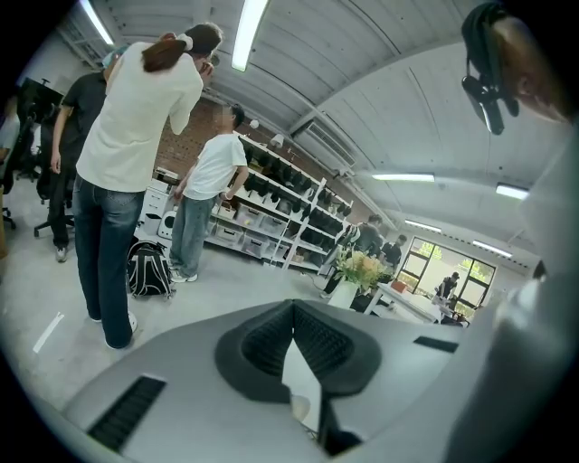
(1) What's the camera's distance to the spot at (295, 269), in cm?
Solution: 292.0 cm.
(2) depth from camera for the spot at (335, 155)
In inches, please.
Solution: Roughly 98.2 in.
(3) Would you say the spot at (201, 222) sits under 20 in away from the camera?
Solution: nope
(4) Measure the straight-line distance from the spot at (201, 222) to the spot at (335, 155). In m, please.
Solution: It comes to 2.681 m.
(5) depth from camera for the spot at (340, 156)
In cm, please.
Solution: About 248.1 cm from the camera.
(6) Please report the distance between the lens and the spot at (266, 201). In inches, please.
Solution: Close to 89.3 in.
